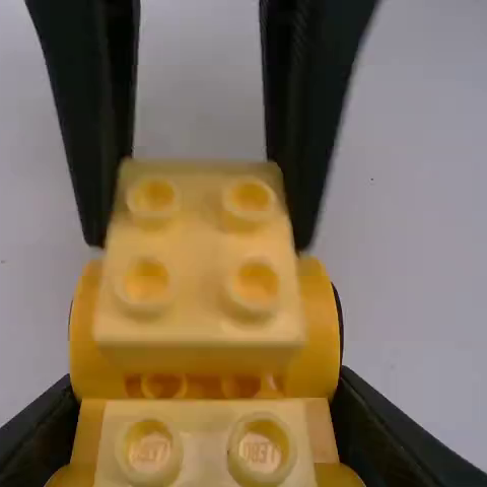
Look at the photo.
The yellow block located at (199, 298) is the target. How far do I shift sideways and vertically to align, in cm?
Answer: left 0.1 cm and up 3.7 cm
